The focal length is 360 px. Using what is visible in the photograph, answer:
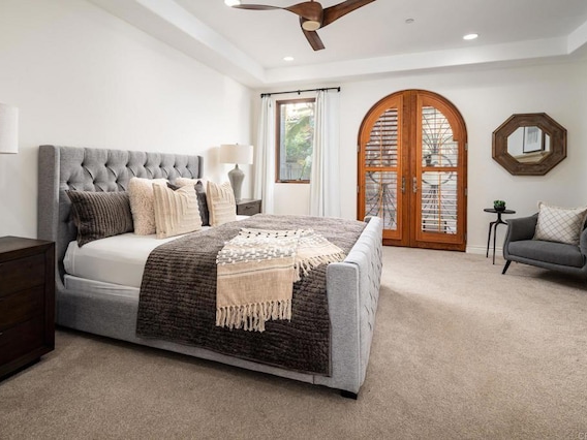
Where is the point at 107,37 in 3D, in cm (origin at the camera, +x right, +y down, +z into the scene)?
(-159, -157, 306)

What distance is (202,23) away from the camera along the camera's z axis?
379 centimetres

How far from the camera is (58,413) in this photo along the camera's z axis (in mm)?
1567

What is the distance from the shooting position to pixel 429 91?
5.17 metres

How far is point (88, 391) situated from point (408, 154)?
189 inches

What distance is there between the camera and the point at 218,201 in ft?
10.8

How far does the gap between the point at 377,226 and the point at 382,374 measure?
4.54 feet

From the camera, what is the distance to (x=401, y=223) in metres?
5.41

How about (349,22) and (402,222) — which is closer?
(349,22)

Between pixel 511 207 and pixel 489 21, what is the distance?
7.83ft

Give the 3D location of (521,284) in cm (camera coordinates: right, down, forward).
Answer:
(222, 63, 364)

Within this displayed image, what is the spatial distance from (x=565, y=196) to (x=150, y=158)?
16.7 feet

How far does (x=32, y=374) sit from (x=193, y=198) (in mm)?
1547

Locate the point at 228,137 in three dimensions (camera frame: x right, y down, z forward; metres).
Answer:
(-0.94, -1.19, 5.22)

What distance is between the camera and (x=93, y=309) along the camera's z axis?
7.32ft

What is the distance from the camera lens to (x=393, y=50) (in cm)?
473

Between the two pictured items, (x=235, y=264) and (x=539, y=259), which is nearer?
(x=235, y=264)

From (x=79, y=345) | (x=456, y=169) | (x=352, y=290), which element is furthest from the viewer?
(x=456, y=169)

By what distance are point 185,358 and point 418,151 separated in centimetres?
437

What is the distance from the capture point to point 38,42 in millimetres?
2491

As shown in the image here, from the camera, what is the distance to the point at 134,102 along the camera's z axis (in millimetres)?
3408

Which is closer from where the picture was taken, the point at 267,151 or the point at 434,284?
the point at 434,284

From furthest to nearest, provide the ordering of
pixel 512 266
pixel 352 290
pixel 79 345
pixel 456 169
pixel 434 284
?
pixel 456 169, pixel 512 266, pixel 434 284, pixel 79 345, pixel 352 290
